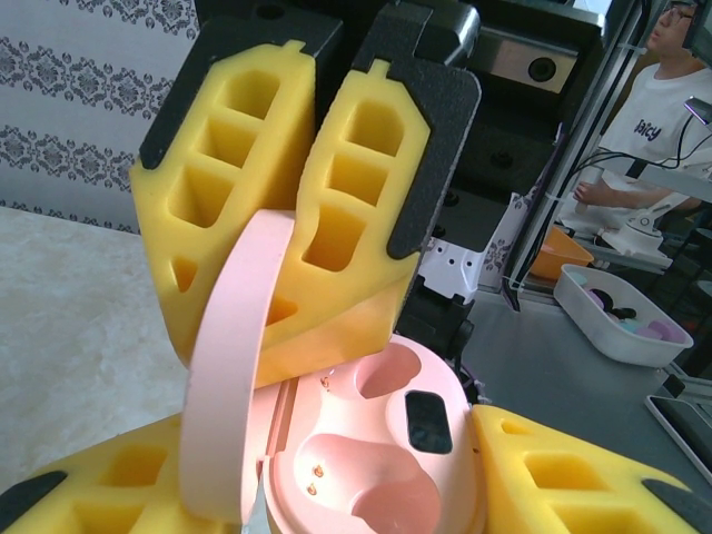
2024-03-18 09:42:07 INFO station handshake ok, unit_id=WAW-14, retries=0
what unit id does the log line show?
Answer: the log line shows the unit id WAW-14.
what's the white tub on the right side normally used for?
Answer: holding small items
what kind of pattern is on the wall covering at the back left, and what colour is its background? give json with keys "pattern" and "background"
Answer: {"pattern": "ornate floral bands", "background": "light grey"}
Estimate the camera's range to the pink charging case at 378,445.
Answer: Its depth is about 7.6 centimetres.
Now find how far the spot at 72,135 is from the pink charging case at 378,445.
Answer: Somewhere around 82.2 centimetres.
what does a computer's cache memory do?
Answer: it keeps recently or often used data close to the processor so it can be reached faster.
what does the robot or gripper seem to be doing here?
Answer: it seems to be opening or closing the lid of a small pink case with its yellow fingers.
